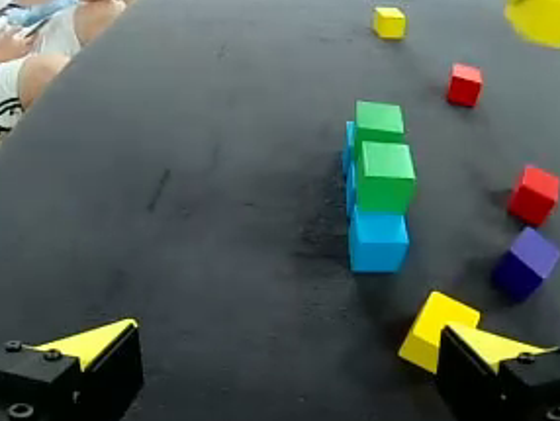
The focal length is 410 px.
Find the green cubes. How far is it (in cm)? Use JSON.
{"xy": [386, 177], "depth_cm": 22.4}
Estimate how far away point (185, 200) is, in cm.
28.6
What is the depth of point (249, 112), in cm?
36.2
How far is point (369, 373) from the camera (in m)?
0.202
